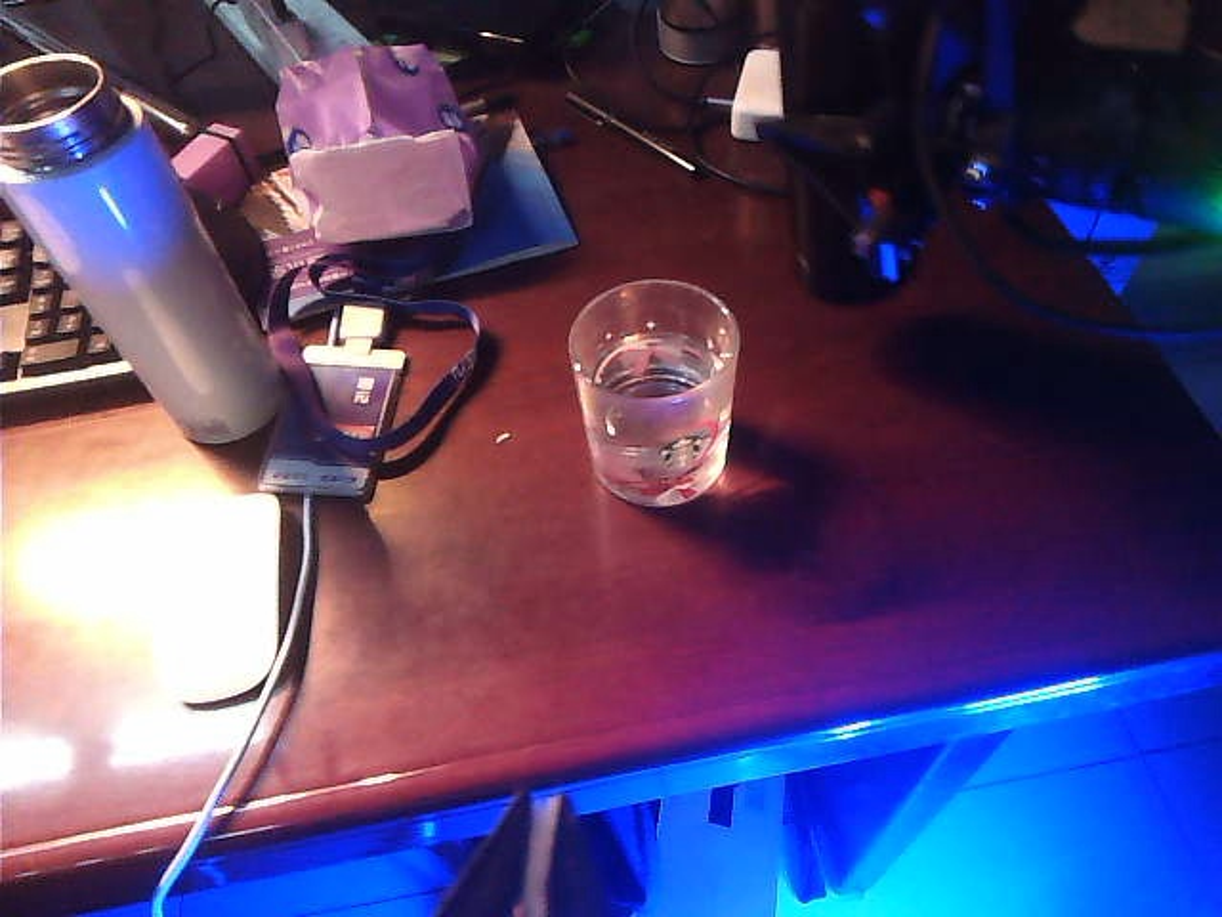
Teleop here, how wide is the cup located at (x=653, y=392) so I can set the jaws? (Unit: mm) Around 72 mm
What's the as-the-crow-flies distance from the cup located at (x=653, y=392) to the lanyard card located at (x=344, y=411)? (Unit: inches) Around 7 in
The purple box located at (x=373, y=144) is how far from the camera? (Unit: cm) Around 50 cm
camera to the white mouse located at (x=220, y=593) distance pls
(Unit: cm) Around 42 cm
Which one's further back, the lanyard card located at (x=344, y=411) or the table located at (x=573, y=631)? The lanyard card
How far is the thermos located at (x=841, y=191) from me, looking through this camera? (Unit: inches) Around 14 in
